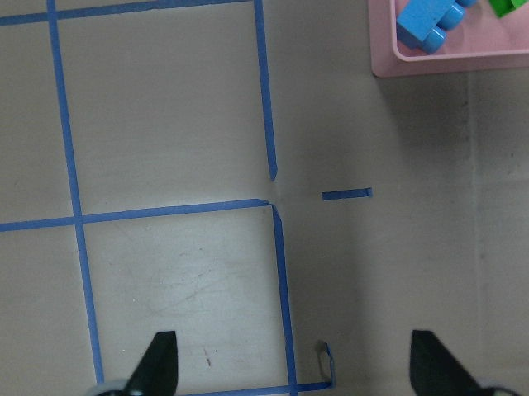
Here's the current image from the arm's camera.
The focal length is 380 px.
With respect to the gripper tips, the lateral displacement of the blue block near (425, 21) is sixteen centimetres right.
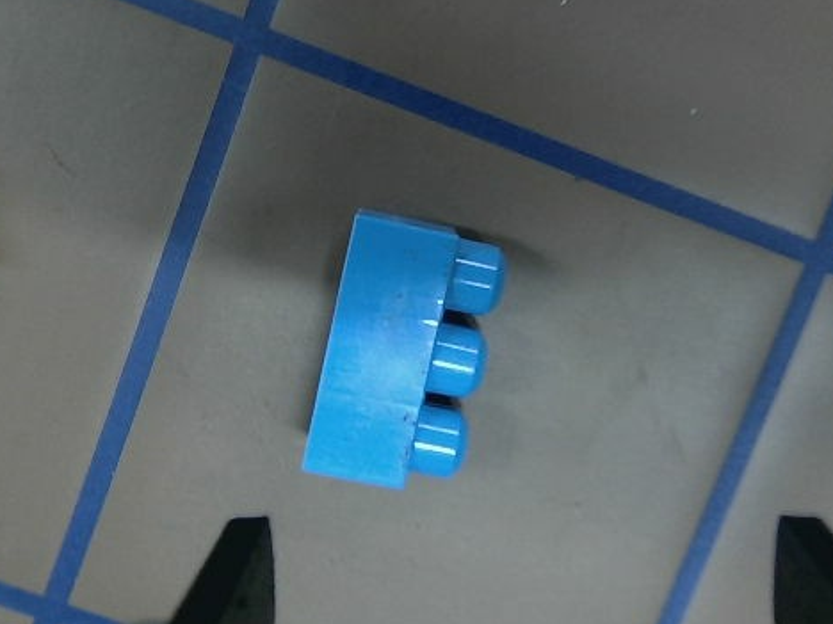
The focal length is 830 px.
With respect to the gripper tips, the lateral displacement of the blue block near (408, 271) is three centimetres left.
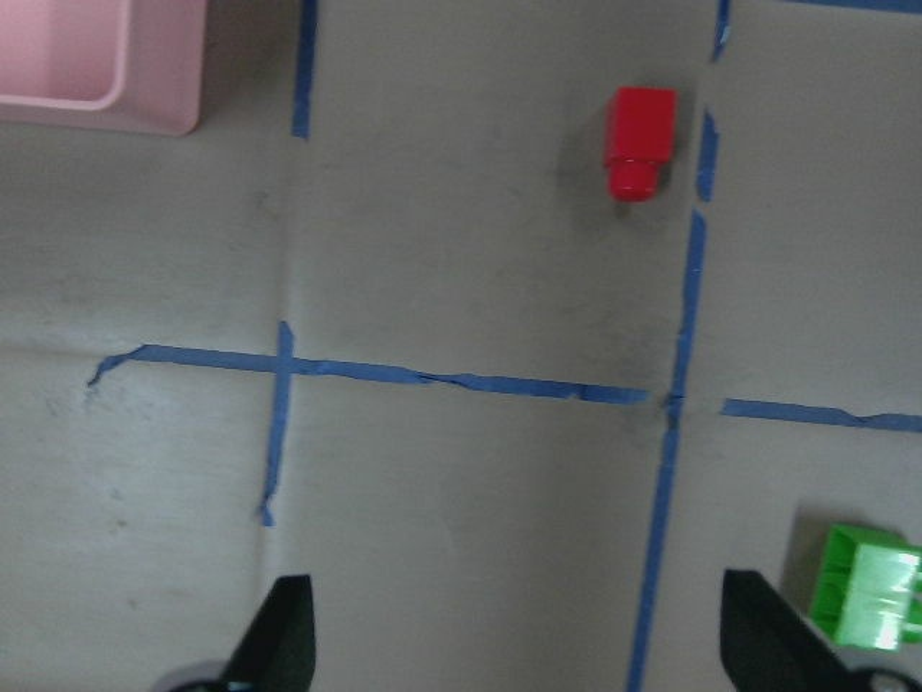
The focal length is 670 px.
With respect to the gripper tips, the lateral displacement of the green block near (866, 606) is twenty-two centimetres right.
